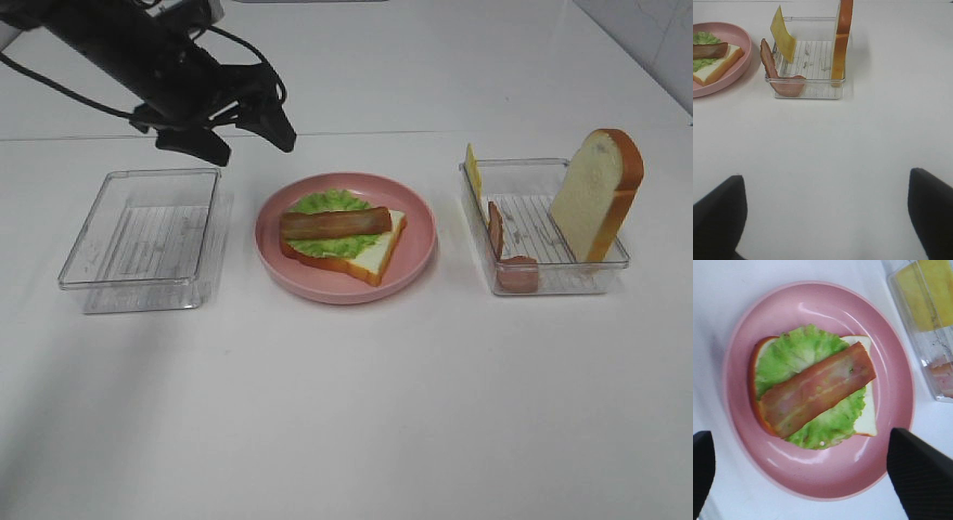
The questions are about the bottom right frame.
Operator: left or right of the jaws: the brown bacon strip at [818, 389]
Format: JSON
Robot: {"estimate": "right"}
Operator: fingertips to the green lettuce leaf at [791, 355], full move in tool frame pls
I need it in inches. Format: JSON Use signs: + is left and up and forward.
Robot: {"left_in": 0.3, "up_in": 0.2, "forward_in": 5.4}
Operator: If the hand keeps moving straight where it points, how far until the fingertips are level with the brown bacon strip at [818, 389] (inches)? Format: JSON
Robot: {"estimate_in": 5.0}
